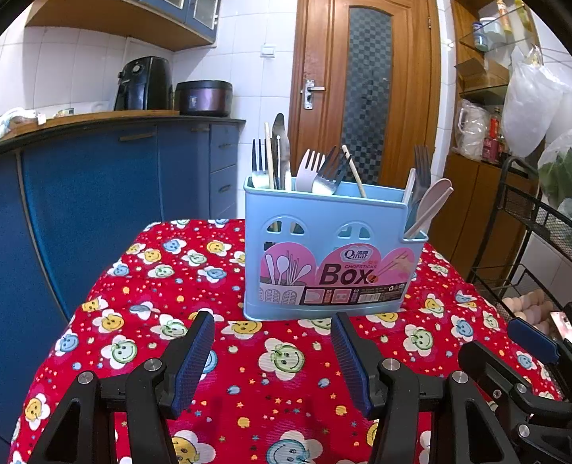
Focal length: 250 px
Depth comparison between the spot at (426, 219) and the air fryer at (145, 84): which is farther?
The farther one is the air fryer at (145, 84).
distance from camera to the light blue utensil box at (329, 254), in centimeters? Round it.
21cm.
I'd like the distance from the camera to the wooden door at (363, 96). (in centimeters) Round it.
The wooden door at (363, 96) sits about 118cm away.
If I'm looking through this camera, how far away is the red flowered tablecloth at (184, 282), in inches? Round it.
About 11in.
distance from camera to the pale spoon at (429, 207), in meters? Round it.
Looks like 0.22m.
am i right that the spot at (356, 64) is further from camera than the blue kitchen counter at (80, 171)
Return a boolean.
true
